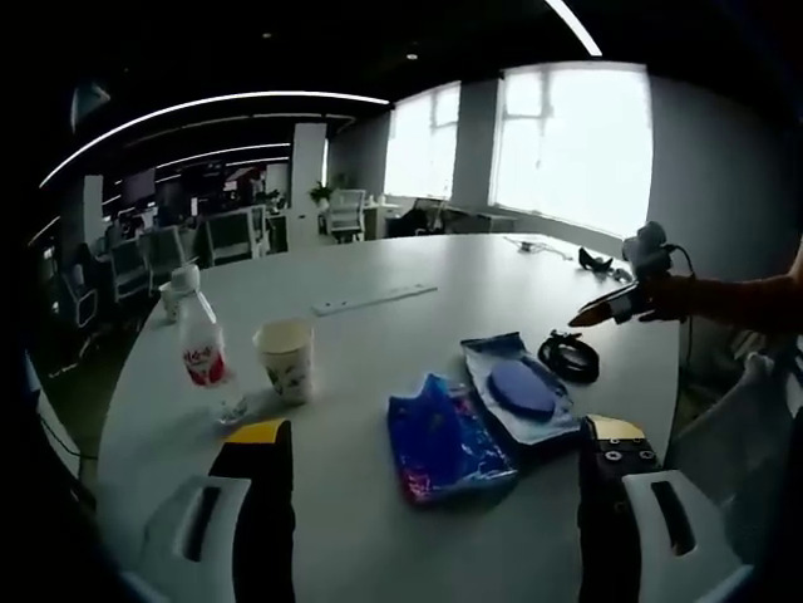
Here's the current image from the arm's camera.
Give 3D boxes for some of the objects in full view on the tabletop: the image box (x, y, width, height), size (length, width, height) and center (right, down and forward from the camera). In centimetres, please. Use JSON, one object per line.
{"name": "blue plastic snack bag", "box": [388, 374, 129, 130], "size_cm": [13.2, 9.7, 4.0], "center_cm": [3.8, 12.7, 22.7]}

